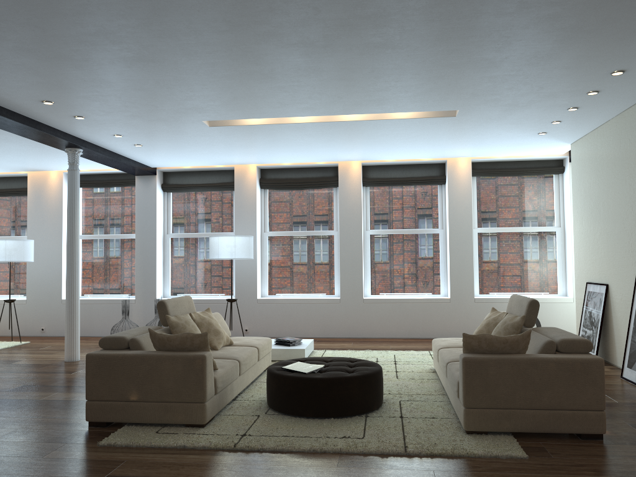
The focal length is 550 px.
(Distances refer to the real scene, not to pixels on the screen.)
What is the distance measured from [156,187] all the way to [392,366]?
5.55m

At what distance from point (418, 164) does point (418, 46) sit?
5358 mm

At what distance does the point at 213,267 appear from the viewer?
1004 centimetres

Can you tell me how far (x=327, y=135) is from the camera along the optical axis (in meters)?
7.37

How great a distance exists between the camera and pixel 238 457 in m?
3.68

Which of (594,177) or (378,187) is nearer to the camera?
(594,177)

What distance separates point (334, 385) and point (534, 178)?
6.53m

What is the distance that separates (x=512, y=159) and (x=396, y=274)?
277cm

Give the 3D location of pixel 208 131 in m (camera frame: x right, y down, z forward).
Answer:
(-1.40, -1.38, 7.08)

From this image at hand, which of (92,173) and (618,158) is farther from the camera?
(92,173)

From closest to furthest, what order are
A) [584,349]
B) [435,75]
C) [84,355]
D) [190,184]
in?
[584,349]
[435,75]
[84,355]
[190,184]

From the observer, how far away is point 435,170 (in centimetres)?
960

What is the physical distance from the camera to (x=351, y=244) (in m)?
9.43

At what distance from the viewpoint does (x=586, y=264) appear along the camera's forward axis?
7.59 m

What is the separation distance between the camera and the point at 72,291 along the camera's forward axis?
7.46 meters

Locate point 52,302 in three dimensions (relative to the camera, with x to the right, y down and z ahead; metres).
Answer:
(-4.83, 1.17, 10.02)

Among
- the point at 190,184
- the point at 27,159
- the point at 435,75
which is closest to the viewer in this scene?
the point at 435,75

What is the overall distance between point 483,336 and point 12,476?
10.8 ft

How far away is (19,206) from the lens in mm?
10585

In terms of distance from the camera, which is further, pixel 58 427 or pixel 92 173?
pixel 92 173

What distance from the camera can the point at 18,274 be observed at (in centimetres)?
1049

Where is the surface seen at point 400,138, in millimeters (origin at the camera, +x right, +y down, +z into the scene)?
(1150, -1383, 7639)

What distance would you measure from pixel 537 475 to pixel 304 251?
22.4 ft
